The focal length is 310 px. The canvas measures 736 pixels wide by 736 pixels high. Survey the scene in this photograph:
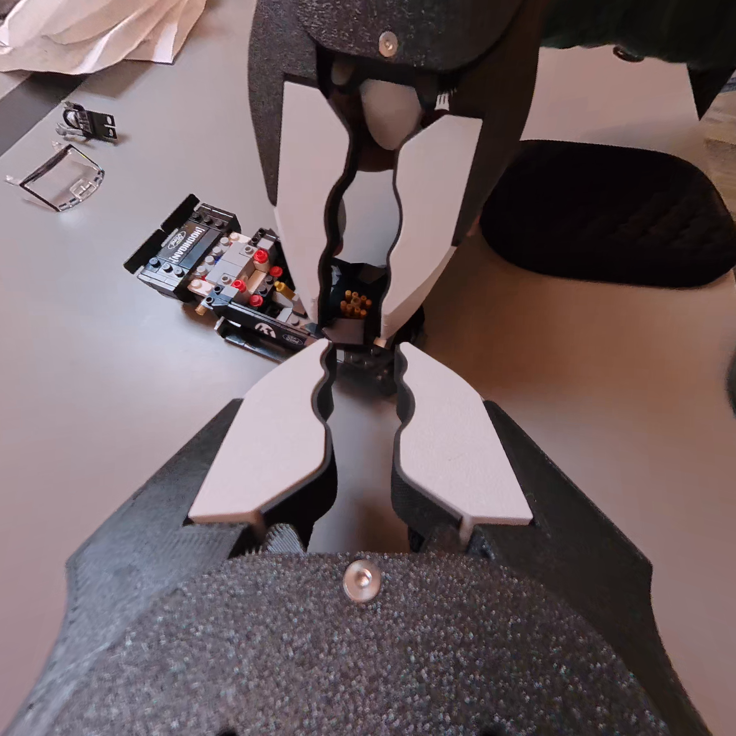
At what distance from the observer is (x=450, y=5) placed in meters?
0.09

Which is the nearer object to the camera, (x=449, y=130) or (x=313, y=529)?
(x=449, y=130)

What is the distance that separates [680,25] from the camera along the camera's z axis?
0.15 meters

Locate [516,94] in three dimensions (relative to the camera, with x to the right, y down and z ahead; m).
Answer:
(0.048, -0.088, 0.100)

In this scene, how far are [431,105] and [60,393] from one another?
23.0 cm

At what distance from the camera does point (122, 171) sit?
0.24 m

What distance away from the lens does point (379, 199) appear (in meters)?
0.24

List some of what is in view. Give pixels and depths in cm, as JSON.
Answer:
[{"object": "black chair seat", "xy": [605, 211], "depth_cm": 22.1}, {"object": "grey table", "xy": [99, 378], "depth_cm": 17.7}, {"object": "small black assembly", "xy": [89, 125], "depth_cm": 24.5}, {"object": "black Lego car", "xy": [207, 255], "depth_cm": 18.6}]

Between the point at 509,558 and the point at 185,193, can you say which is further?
the point at 185,193

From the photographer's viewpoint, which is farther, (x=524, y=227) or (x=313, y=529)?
(x=524, y=227)

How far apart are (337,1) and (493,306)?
165 mm

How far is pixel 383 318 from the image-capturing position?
0.476ft

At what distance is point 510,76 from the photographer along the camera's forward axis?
9.8cm

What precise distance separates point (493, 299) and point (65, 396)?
26.6cm

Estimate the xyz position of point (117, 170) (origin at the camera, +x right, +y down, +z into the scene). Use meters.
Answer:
(-0.196, -0.154, 0.241)

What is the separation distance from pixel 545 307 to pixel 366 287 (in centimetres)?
12.7

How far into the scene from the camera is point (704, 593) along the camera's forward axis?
0.493ft

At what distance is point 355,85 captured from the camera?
11.2cm
